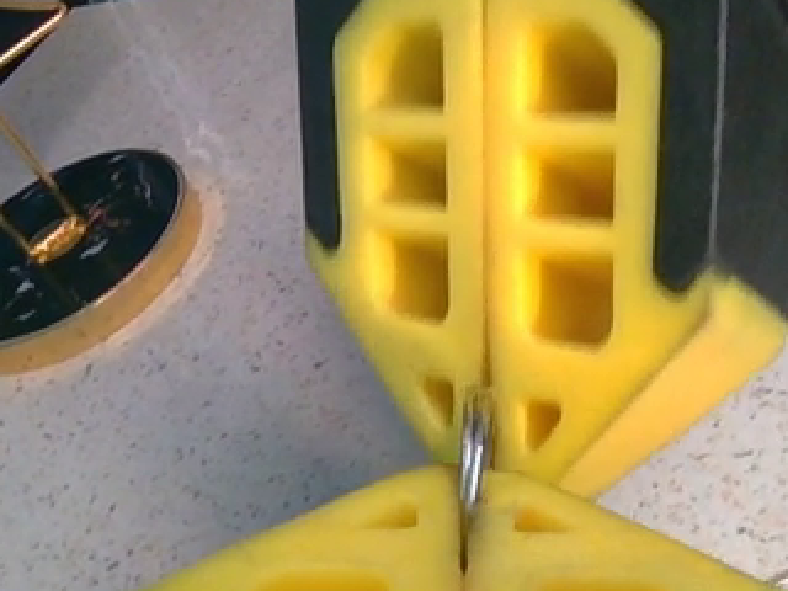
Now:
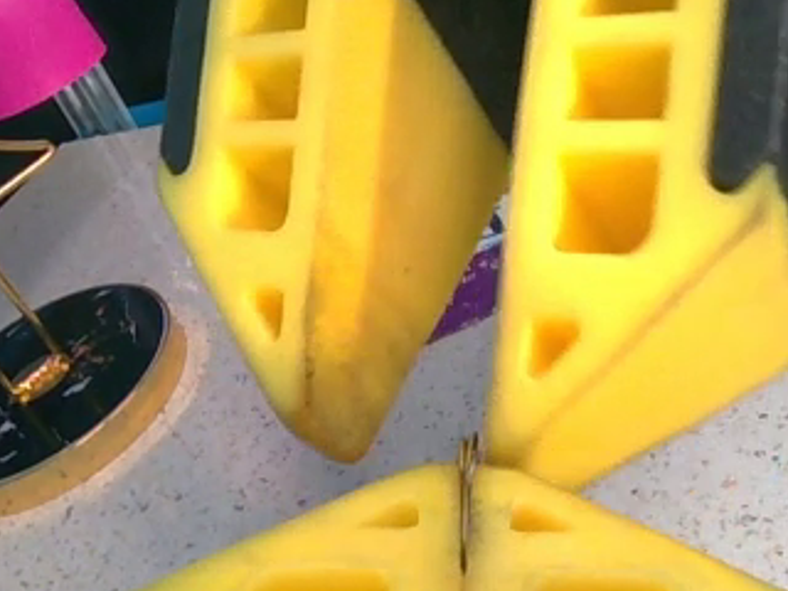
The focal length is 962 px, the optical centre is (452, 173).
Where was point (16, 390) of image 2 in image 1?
[33, 251]
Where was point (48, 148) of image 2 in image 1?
[59, 9]
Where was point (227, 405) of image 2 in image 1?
[243, 269]
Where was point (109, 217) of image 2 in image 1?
[122, 83]
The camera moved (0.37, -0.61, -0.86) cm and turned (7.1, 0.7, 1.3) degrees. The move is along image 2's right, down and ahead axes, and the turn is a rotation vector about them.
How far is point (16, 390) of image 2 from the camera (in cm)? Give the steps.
Match in image 1: (33, 251)
Lens distortion: small
With the camera's turn undone = (33, 251) rotated by (-7.1, -0.7, -1.3) degrees = (14, 384)
Parallax in y = 384 - 390 = -6 px, too small to triangulate
Depth by eye ≈ 51.3 cm
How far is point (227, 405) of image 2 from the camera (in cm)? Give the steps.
Match in image 1: (243, 269)
Lens distortion: small
With the camera's turn undone = (243, 269) rotated by (-7.1, -0.7, -1.3) degrees = (230, 397)
Parallax in y = 397 - 405 = -8 px, too small to triangulate
Depth by eye ≈ 48.3 cm
